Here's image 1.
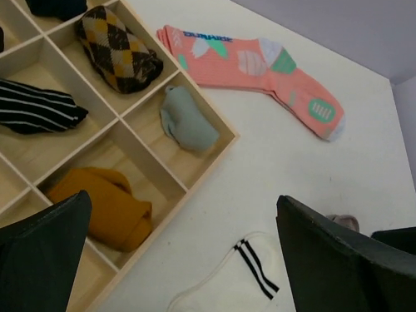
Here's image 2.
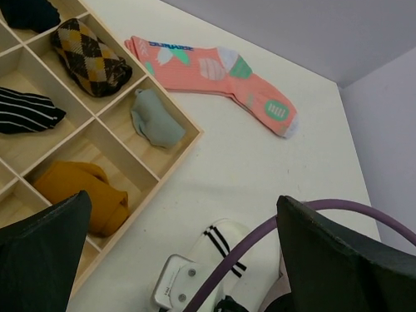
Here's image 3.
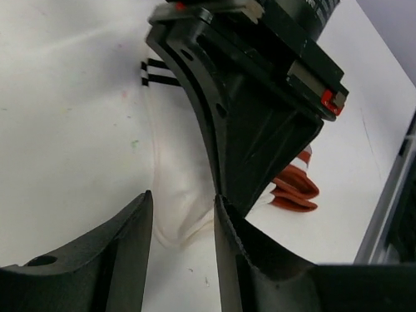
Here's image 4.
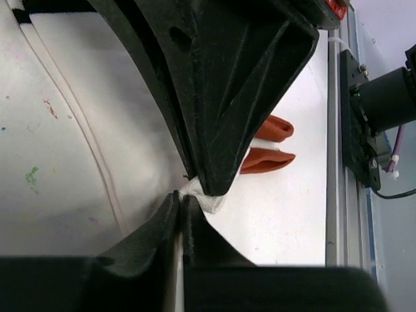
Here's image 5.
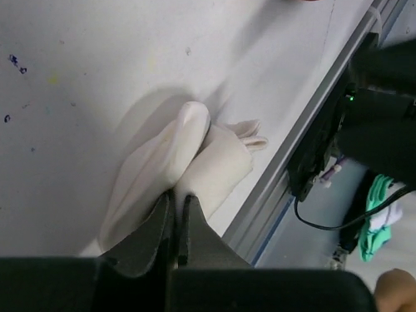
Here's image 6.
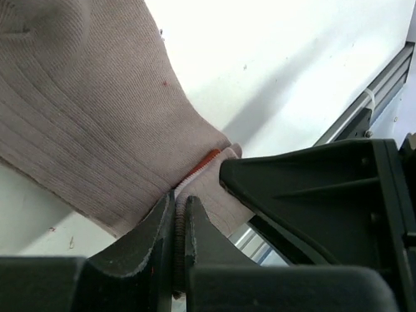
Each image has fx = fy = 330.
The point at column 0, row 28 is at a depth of 10 centimetres.
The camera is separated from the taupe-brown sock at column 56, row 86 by 12 centimetres.
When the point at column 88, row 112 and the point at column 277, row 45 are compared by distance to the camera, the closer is the point at column 88, row 112.
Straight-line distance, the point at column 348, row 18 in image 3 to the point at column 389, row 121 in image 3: 18 centimetres.
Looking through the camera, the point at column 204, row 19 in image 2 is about 65 centimetres away.
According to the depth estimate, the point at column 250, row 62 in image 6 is 22 centimetres from the camera.
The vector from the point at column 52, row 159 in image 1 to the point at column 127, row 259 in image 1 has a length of 13 centimetres.
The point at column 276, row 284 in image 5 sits 3 centimetres from the camera.
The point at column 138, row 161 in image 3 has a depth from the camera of 22 centimetres.
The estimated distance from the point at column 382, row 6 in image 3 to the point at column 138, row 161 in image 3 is 56 centimetres.
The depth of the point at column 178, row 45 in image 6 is 16 centimetres.
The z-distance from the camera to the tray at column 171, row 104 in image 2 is 45 centimetres.
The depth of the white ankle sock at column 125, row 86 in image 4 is 17 centimetres.
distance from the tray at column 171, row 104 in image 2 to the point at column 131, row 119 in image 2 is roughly 6 centimetres
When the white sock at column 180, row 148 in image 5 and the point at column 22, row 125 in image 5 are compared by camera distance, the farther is the white sock at column 180, row 148 in image 5.
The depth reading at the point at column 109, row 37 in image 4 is 17 centimetres.
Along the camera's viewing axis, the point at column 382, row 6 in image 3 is 57 centimetres out.
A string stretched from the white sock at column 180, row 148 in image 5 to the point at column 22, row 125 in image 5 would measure 6 centimetres.
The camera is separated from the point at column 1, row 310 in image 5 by 3 centimetres.
